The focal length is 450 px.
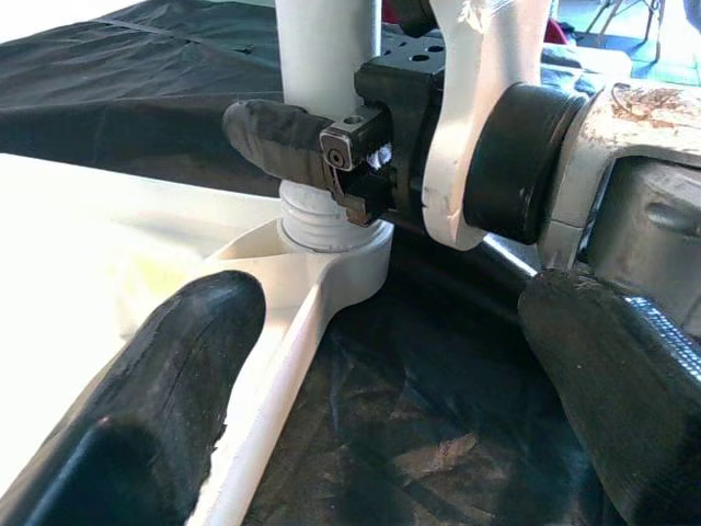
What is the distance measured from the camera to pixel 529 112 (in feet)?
0.361

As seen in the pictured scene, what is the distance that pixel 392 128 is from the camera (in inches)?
5.15

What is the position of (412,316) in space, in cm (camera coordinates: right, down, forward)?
(2.4, 2.4, 19.0)

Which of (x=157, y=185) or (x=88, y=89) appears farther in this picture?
(x=88, y=89)

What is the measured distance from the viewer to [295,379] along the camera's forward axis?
0.157m

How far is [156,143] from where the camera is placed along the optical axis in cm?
27.7

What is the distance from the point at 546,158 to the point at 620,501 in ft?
0.236

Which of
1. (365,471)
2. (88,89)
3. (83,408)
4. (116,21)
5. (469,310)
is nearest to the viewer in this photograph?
(83,408)

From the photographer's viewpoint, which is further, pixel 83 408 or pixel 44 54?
pixel 44 54

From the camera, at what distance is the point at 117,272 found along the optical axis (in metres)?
0.200

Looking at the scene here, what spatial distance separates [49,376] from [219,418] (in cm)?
12.3

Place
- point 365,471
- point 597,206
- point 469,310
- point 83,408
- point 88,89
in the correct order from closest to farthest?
point 83,408
point 597,206
point 365,471
point 469,310
point 88,89

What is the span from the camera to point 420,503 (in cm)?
13.6

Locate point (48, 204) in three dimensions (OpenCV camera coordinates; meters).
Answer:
(-0.158, -0.029, 0.228)

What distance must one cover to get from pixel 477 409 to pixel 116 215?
0.626 feet

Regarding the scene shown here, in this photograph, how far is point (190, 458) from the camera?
0.066m

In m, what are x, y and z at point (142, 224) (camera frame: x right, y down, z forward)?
(-0.105, -0.018, 0.220)

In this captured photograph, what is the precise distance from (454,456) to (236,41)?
0.446 m

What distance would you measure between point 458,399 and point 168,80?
1.108 feet

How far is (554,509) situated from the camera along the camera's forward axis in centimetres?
13.4

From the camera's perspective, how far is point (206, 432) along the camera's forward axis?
0.072 metres

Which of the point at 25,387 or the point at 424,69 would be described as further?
the point at 25,387

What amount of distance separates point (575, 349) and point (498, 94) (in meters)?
0.068
